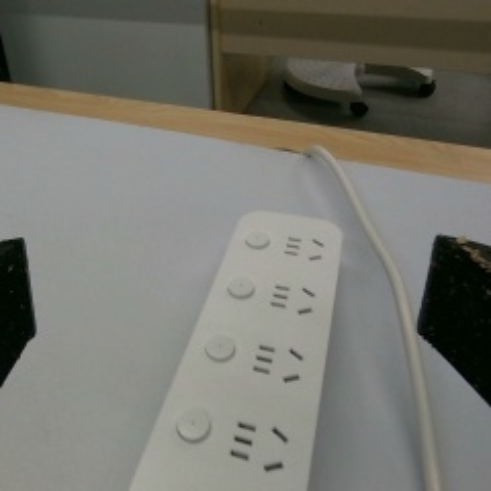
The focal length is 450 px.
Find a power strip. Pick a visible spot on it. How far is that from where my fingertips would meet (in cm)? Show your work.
Where the fingertips would meet: at (222, 271), depth ≈ 11.2 cm
Power strip: at (232, 440), depth ≈ 18.8 cm
Ahead = object depth - fingertip depth = 18.8 - 11.2 = 7.6 cm
Right of the fingertips ≈ 1.0 cm
Down from the fingertips ≈ 7.6 cm
Distance = sqrt(ahead^2 + right^2 + down^2) = sqrt(7.6^2 + 1.0^2 + 7.6^2) = 10.8 cm
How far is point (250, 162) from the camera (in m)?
0.41
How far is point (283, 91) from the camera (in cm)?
202.3
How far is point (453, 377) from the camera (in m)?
0.23
